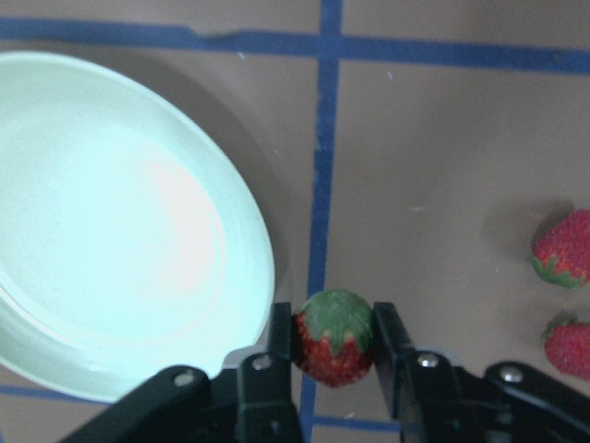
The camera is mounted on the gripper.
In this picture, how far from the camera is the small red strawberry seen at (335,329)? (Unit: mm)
142 mm

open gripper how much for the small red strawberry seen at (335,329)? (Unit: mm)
24 mm

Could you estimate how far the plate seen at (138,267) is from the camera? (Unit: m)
0.243 m

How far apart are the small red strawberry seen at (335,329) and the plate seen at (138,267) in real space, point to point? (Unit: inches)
5.7 in

